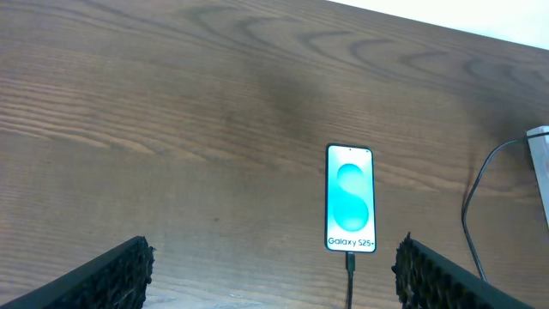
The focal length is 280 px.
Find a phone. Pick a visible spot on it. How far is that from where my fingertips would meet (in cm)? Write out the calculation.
Where the fingertips would meet: pixel (273, 253), depth ≈ 9.5 cm
Phone: pixel (349, 231), depth ≈ 40.0 cm
Ahead = object depth - fingertip depth = 40.0 - 9.5 = 30.5 cm
Right of the fingertips ≈ 10.6 cm
Down from the fingertips ≈ 7.6 cm
Straight-line distance = √(ahead² + right² + down²) = √(30.5² + 10.6² + 7.6²) = 33.2 cm
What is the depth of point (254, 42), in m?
0.475
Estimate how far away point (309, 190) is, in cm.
41.4
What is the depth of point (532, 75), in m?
0.573
